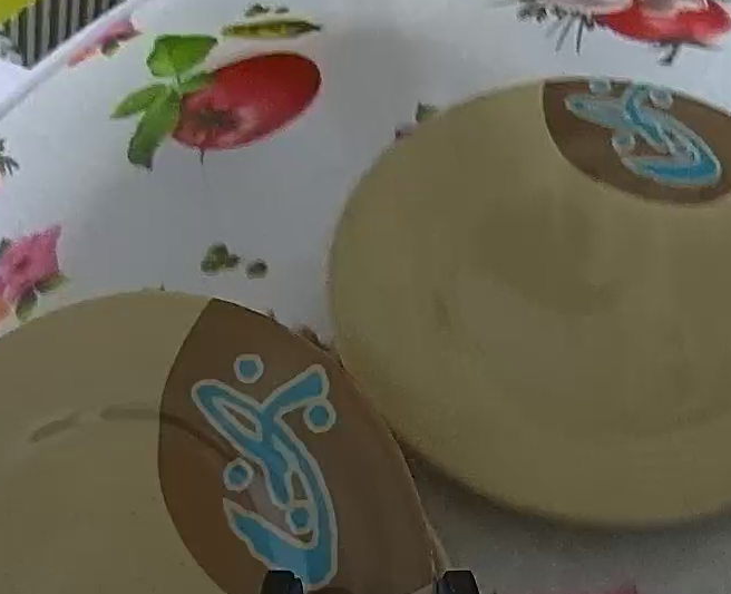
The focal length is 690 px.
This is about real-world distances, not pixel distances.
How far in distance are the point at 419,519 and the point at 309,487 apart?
2.4 cm

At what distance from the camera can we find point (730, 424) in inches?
5.70

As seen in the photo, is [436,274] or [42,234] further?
[42,234]

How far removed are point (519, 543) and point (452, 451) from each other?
0.028 m

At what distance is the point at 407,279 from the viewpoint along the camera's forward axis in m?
0.190

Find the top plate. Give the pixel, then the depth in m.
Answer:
(95, 549), 0.140 m

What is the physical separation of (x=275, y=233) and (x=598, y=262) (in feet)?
0.345

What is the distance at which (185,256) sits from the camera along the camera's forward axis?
9.16 inches

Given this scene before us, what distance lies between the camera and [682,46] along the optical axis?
0.253m

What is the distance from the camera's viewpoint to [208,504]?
13.9cm

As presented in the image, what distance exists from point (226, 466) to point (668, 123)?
0.554 ft

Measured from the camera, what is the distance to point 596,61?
254 millimetres

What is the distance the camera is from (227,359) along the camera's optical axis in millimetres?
150

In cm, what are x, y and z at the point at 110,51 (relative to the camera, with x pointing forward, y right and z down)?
(34.6, -13.8, -14.0)

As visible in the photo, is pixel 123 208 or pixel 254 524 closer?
pixel 254 524

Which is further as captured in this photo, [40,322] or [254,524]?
[40,322]

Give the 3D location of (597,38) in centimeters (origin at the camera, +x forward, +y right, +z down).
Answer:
(26.3, 9.6, -11.1)

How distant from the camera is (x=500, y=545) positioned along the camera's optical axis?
5.96 inches
